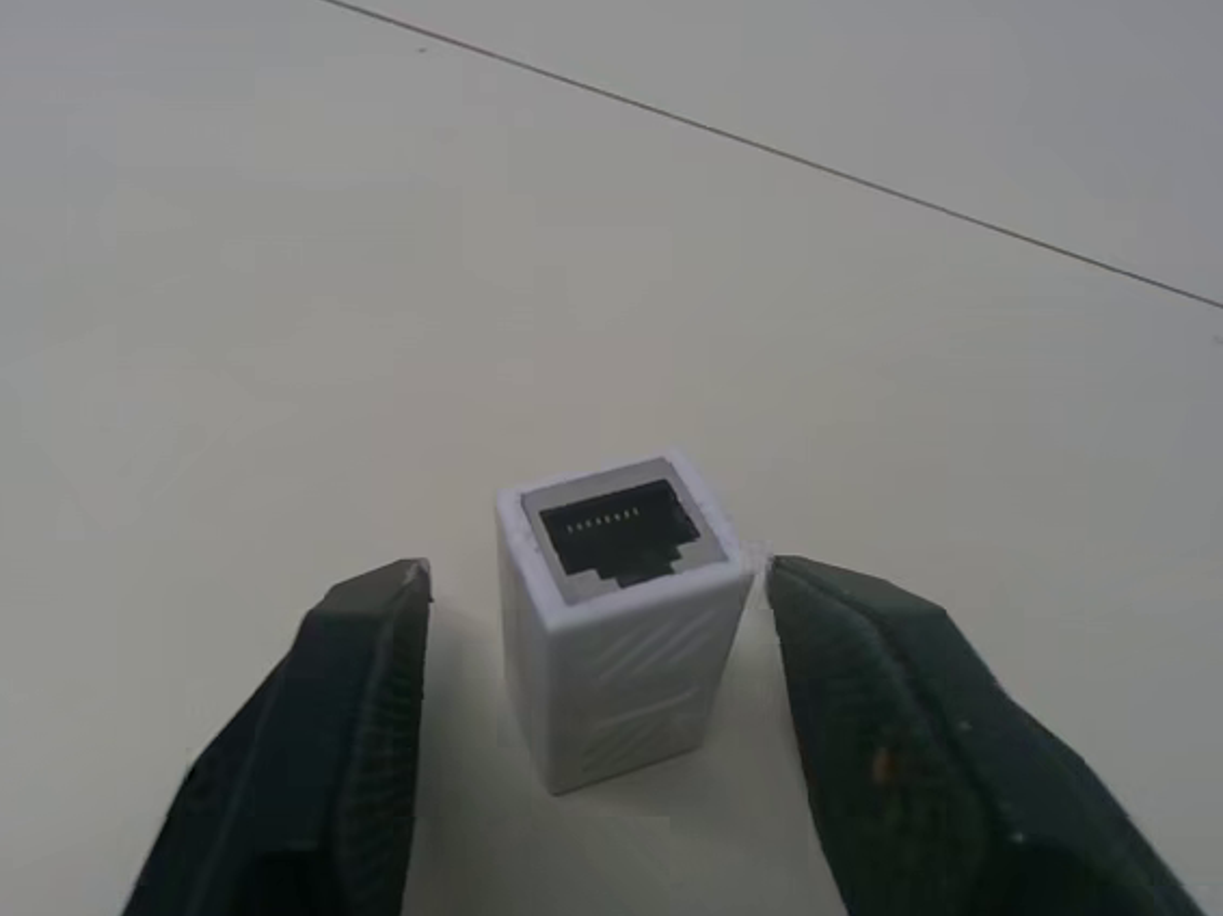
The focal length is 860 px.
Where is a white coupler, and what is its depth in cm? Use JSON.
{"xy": [616, 616], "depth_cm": 7.9}
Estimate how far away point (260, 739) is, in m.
0.07
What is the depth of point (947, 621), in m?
0.08
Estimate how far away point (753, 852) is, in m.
0.09
